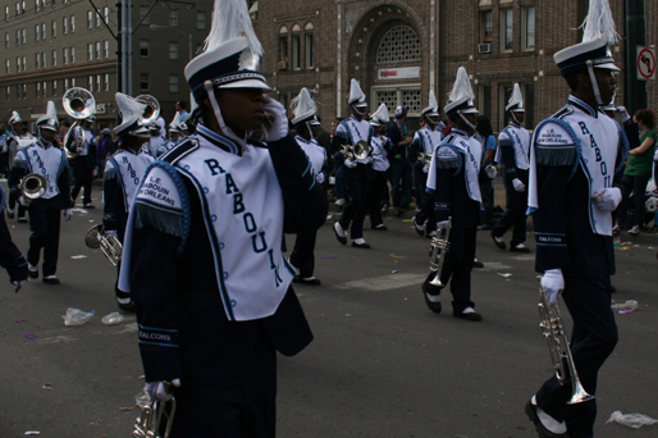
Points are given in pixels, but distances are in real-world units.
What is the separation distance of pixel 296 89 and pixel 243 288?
3783 centimetres

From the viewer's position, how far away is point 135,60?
67.2 meters

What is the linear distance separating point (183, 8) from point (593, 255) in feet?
225

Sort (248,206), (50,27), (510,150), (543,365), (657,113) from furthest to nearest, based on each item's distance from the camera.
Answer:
(50,27)
(657,113)
(510,150)
(543,365)
(248,206)

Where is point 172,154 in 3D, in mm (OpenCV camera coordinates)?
(-562, -234, 2867)

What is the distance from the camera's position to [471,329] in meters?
7.11

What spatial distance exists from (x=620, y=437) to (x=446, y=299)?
4.07m

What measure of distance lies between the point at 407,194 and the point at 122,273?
14098 millimetres

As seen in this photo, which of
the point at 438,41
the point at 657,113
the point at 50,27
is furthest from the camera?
the point at 50,27

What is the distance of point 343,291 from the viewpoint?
9.02 meters

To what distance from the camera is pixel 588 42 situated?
14.3ft

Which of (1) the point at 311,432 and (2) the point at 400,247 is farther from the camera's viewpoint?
(2) the point at 400,247

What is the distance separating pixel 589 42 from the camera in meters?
4.35

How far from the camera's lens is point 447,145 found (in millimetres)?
7871

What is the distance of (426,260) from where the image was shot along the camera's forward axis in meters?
11.1

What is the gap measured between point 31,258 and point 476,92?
24839mm

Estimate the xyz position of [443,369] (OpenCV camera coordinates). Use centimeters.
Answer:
(87, 114, 592)

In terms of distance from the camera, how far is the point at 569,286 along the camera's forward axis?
4.24 metres

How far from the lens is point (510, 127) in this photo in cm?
1230

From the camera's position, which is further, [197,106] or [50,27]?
[50,27]

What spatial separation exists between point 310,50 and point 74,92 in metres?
24.7

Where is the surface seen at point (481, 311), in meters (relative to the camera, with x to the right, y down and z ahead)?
(1.55, 0.94, 7.86)

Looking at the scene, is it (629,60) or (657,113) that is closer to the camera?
(629,60)
